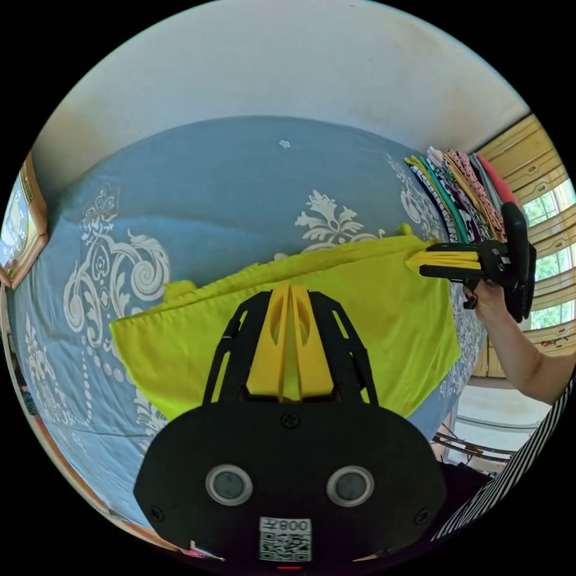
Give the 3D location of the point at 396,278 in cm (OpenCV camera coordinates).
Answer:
(22.7, -3.1, 31.8)

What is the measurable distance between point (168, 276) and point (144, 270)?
0.046m

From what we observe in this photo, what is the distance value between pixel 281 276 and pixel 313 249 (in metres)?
0.084

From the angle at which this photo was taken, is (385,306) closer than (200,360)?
No

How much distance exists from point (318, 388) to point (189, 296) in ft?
0.650

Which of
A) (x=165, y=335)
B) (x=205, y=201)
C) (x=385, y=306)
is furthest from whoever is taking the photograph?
(x=385, y=306)

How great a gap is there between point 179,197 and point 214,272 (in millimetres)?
159

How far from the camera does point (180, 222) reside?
226mm

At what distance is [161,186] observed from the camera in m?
0.218

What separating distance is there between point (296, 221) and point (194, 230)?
175 millimetres

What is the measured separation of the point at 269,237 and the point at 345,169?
0.961ft

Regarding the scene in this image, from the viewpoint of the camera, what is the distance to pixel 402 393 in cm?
29.6

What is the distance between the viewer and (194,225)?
0.232 metres

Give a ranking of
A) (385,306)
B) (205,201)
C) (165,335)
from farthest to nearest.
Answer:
(385,306) → (205,201) → (165,335)

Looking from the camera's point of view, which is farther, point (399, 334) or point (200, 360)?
point (399, 334)

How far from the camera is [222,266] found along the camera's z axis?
24.0cm

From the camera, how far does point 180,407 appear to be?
16.6cm

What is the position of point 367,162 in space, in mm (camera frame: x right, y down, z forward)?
(233, -394, 384)

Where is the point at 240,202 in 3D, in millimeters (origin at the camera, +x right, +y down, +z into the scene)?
(-87, -156, 258)

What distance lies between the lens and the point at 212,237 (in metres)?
0.240

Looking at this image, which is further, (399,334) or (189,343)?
(399,334)

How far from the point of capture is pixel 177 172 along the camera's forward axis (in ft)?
0.748

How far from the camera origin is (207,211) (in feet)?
0.789
